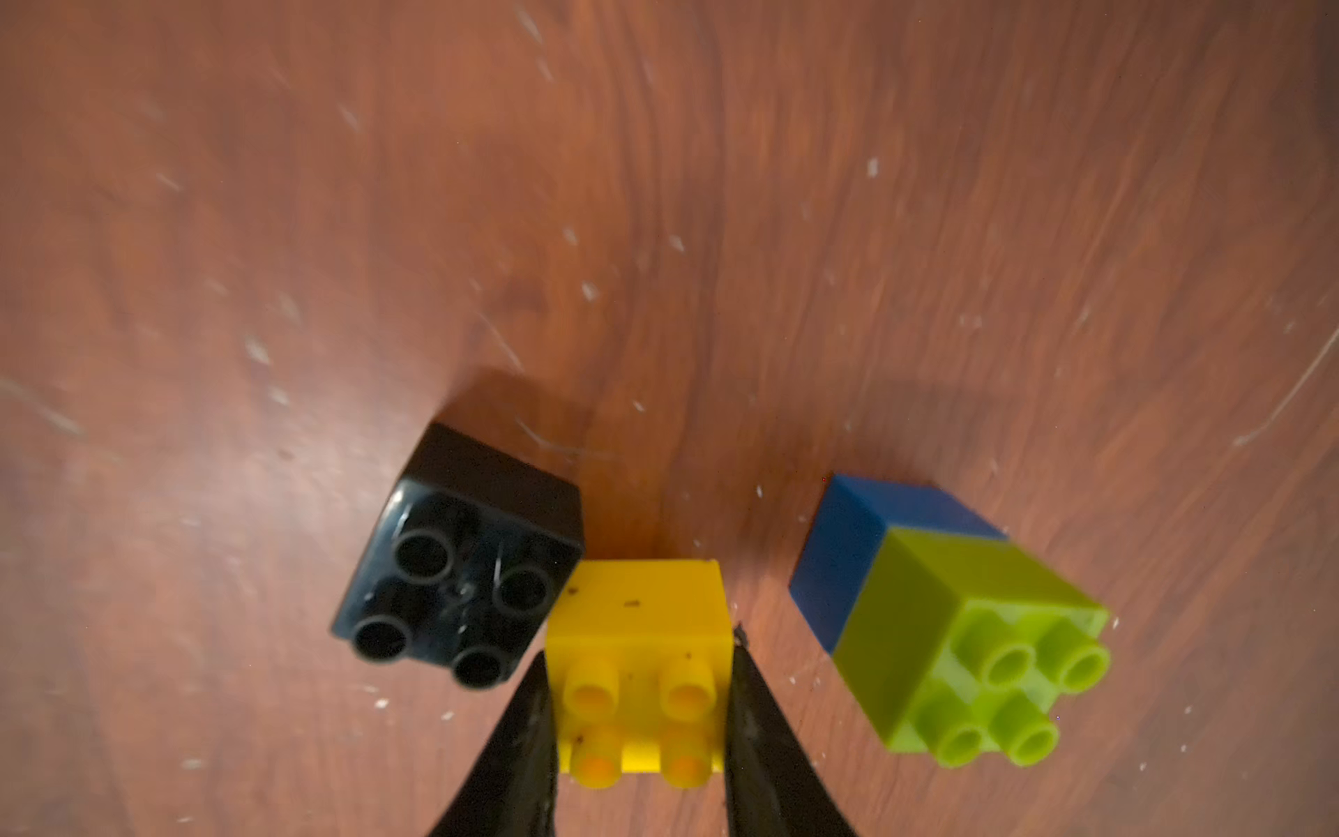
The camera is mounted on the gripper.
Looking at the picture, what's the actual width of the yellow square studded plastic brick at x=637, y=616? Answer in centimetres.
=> 3.1 centimetres
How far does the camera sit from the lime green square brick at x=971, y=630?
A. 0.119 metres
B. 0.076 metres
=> B
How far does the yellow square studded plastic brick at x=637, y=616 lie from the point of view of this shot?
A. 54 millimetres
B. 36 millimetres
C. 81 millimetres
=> C
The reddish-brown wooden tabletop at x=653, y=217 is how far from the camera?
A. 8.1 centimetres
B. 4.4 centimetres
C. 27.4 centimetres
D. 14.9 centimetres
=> A
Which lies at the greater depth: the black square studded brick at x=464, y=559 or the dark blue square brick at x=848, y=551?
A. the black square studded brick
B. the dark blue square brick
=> B
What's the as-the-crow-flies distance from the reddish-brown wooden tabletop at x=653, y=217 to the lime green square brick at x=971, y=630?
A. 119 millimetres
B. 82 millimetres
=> B
